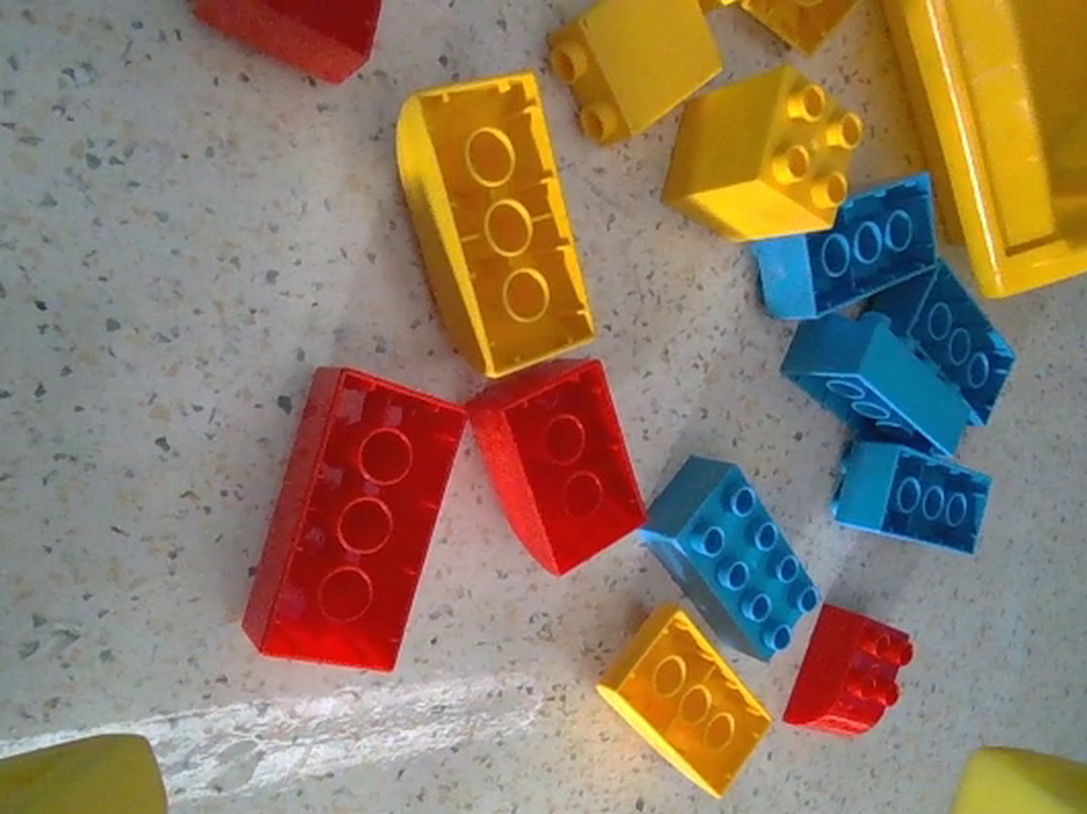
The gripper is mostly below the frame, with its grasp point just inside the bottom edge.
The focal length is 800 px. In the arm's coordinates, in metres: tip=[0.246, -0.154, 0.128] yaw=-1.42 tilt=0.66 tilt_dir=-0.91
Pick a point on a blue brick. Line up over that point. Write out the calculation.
Blue brick: at (737, 556)
Going straight down, the gripper lands at: (306, 589)
Gap right in the picture ≈ 0.133 m
Gap up in the picture ≈ -0.012 m (measured in the arm's xy plane; from this camera angle, the point appears above the landing spot)
Picture right, in the arm's axes = (cos(yaw), sin(yaw)) = (cos(-1.42), sin(-1.42)) = (0.150, -0.989)
Picture up, in the arm's axes = (-sin(yaw), cos(yaw)) = (0.989, 0.150)
Move = gap right × picture right + gap up × picture up = 0.133 × (0.150, -0.989) + (-0.012) × (0.989, 0.150) = (0.008, -0.133) m
New position = tip + move = (0.246, -0.154) + (0.008, -0.133) = (0.254, -0.287) m
Distance to move = √(0.008² + (-0.133)²) = 0.133 m
Lined up already (within 0.02 m)? 0.133 ≥ 0.02, so no
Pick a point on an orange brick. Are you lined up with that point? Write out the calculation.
Orange brick: at (686, 700)
Going straight down, the gripper lands at: (306, 589)
Gap right in the picture ≈ 0.112 m
Gap up in the picture ≈ -0.053 m
Picture right, in the arm's axes = (cos(yaw), sin(yaw)) = (cos(-1.42), sin(-1.42)) = (0.150, -0.989)
Picture up, in the arm's axes = (-sin(yaw), cos(yaw)) = (0.989, 0.150)
Move = gap right × picture right + gap up × picture up = 0.112 × (0.150, -0.989) + (-0.053) × (0.989, 0.150) = (-0.036, -0.119) m
New position = tip + move = (0.246, -0.154) + (-0.036, -0.119) = (0.210, -0.273) m
Distance to move = √((-0.036)² + (-0.119)²) = 0.124 m
Lined up (within 0.02 m)? 0.124 ≥ 0.02, so no
